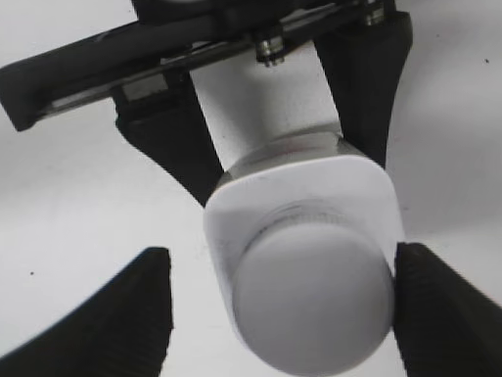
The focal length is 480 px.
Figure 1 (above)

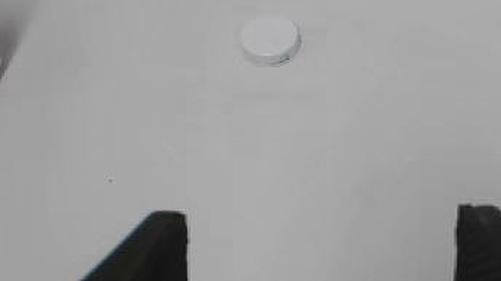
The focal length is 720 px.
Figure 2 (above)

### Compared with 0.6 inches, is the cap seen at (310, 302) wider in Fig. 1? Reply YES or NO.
YES

